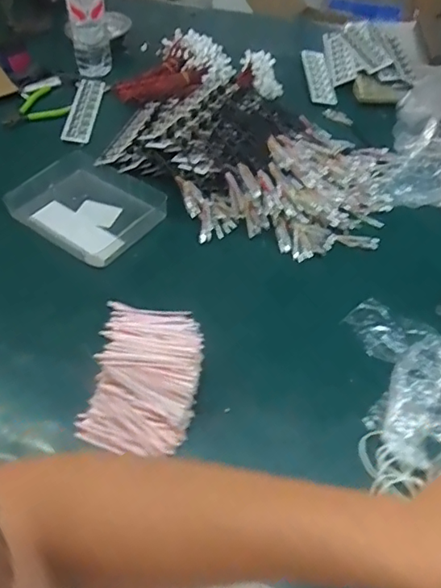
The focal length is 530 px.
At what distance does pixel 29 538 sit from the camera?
10.59 inches

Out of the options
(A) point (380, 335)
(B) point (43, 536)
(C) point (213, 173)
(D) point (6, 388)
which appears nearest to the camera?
(B) point (43, 536)

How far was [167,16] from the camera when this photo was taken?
0.97 metres

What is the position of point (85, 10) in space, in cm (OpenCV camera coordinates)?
(-22.0, -46.2, 82.8)

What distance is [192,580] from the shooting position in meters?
0.30

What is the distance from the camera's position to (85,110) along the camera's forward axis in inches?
33.83

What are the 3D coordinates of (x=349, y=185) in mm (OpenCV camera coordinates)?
(176, -149, 713)

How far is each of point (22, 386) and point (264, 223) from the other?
0.60m

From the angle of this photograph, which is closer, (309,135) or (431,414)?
(431,414)

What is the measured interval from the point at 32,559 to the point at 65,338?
2.449ft

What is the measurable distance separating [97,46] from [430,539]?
88.7 cm

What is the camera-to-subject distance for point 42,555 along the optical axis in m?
0.28

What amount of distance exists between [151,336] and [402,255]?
1.133ft

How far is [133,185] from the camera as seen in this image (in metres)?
0.73

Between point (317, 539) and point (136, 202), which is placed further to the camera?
point (136, 202)

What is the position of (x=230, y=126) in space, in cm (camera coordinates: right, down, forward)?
(1.5, -23.6, 72.8)

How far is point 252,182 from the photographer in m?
0.67

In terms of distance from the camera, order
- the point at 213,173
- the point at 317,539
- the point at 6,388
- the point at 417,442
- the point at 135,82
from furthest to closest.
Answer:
the point at 6,388
the point at 135,82
the point at 213,173
the point at 417,442
the point at 317,539

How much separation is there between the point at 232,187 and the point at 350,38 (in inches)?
19.54

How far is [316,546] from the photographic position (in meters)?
0.30

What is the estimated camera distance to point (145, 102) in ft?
2.83

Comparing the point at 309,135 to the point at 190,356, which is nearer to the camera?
the point at 190,356

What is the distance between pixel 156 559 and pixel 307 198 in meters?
0.49
